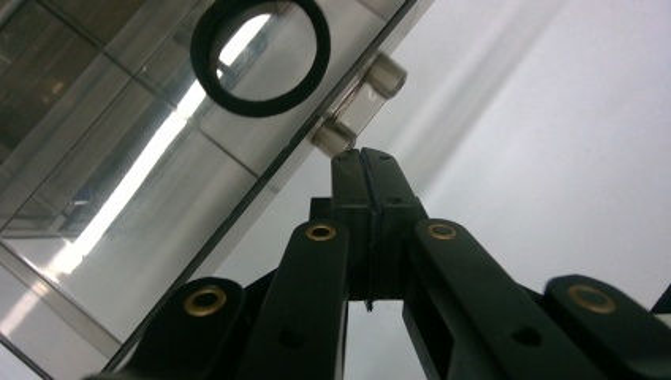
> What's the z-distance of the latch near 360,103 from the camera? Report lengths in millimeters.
107
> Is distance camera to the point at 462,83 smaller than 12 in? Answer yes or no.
yes
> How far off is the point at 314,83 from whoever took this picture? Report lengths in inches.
7.6
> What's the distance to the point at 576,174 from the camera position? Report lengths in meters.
0.181
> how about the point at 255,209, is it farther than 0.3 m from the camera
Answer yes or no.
no
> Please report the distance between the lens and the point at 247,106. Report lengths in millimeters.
193
